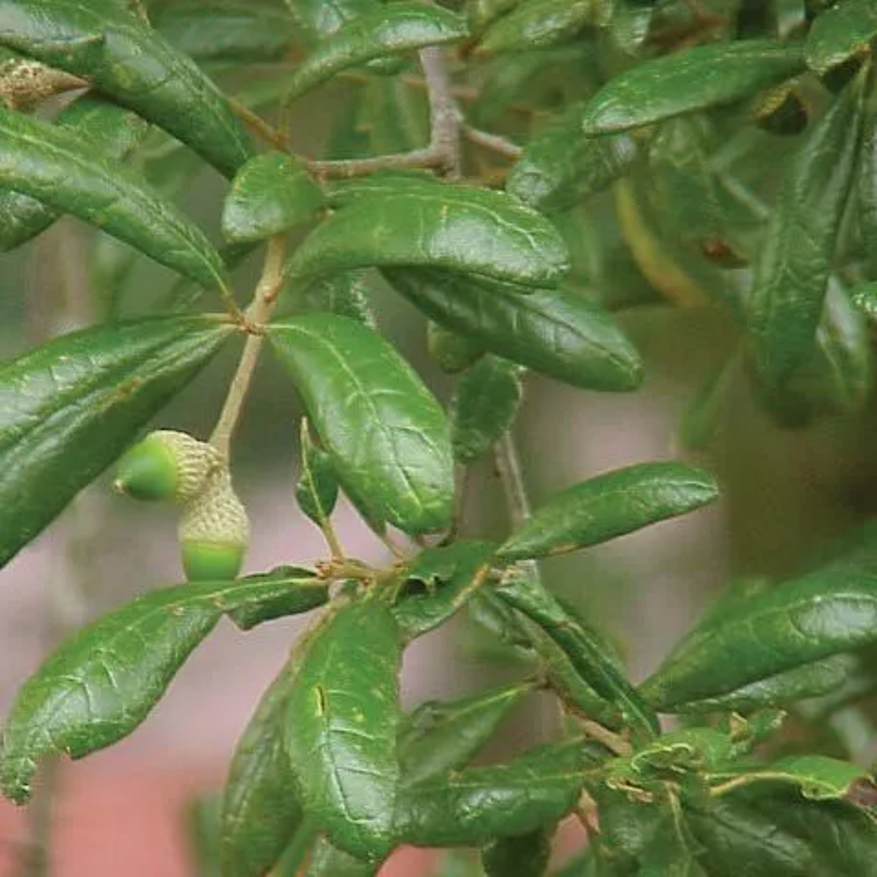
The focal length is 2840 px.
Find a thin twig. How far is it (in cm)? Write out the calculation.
Location: (251, 343)
Edge pixels: (220, 451), (282, 237)
Size in the image = sqrt((282 - 220)**2 + (451 - 237)**2) = 223 px
Real size ~ 3.6 cm
Distance = focal length * real size / size in the image = 2840 * 3.6 / 223 = 45.8 cm
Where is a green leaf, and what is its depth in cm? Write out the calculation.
Location: (802, 244)
Edge pixels: (766, 383), (854, 83)
Size in the image = sqrt((854 - 766)**2 + (383 - 83)**2) = 313 px
Real size ~ 5.6 cm
Distance = focal length * real size / size in the image = 2840 * 5.6 / 313 = 50.8 cm
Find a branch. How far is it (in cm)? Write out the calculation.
Location: (442, 110)
Edge pixels: (431, 46), (454, 176)
Size in the image = sqrt((454 - 431)**2 + (176 - 46)**2) = 132 px
Real size ~ 2.5 cm
Distance = focal length * real size / size in the image = 2840 * 2.5 / 132 = 53.8 cm
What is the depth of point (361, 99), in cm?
62.4
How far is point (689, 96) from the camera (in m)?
0.48
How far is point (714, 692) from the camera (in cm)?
49.3
